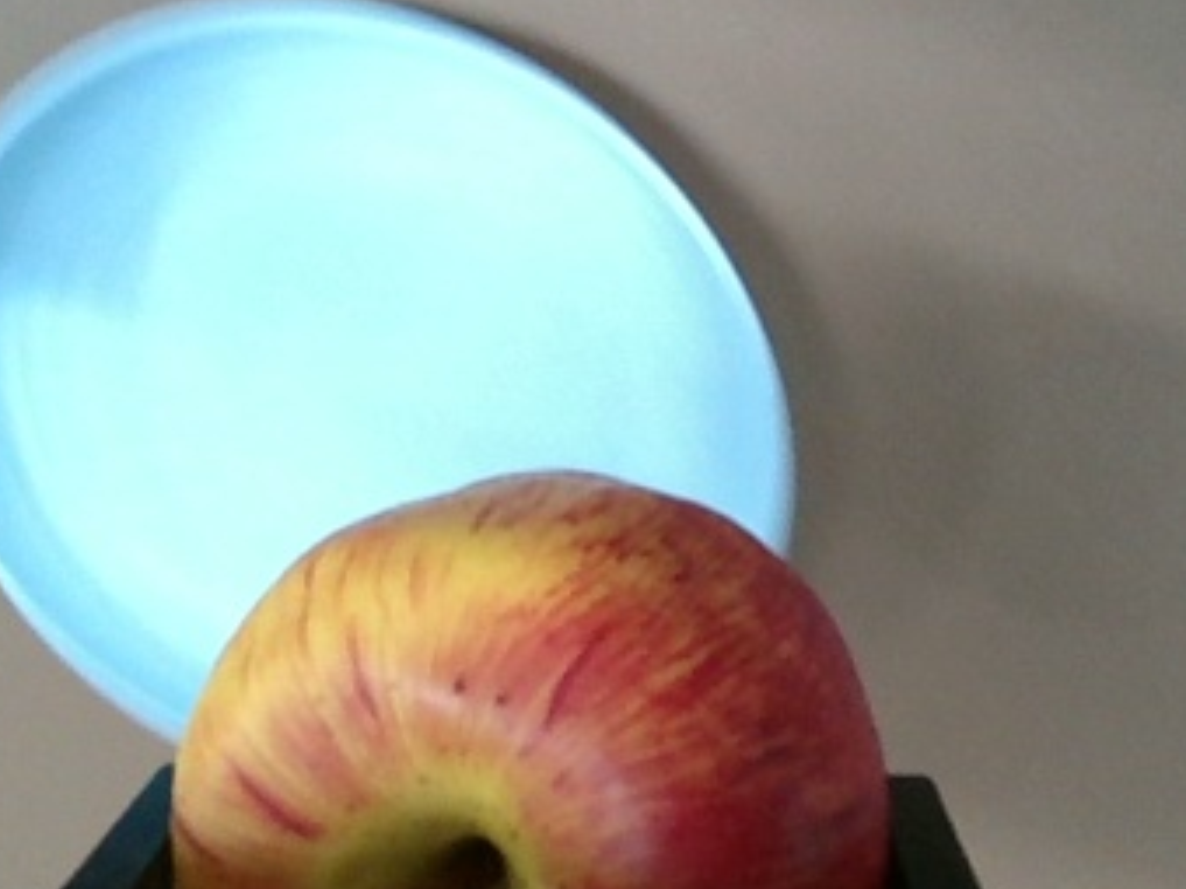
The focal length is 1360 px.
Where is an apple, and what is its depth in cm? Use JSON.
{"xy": [537, 810], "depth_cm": 11.3}
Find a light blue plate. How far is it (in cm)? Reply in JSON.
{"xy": [281, 267], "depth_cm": 30.7}
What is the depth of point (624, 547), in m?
0.123
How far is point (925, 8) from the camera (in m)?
0.269
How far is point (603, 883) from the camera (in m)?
0.111
